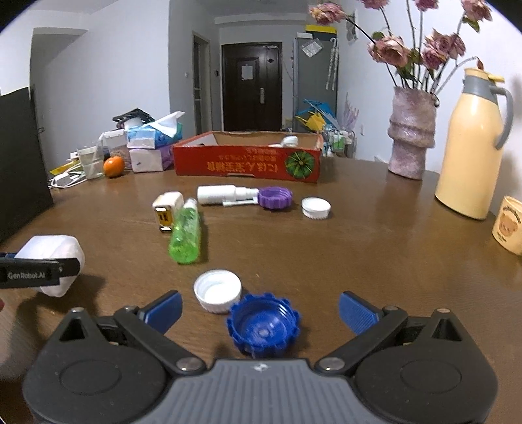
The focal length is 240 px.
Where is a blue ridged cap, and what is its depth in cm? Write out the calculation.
Position in the image: (264, 324)
Edges: (227, 327), (300, 324)
Span in the image = √((300 − 227)² + (327 − 324)²) = 73 px
Real span ≈ 5.3 cm
Depth = focal length × real span ÷ span in the image = 240 × 5.3 ÷ 73 = 17.4 cm
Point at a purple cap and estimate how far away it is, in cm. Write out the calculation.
Position in the image: (275, 197)
Edges: (257, 198), (292, 198)
Span in the image = 292 − 257 = 35 px
Real span ≈ 5.1 cm
Depth = focal length × real span ÷ span in the image = 240 × 5.1 ÷ 35 = 35.0 cm
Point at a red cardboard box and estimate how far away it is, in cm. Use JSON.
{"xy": [248, 160], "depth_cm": 47.9}
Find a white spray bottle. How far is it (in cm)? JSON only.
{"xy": [224, 194], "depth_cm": 37.4}
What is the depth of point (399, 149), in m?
0.54
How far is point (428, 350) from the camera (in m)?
0.05
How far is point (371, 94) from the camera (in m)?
1.43
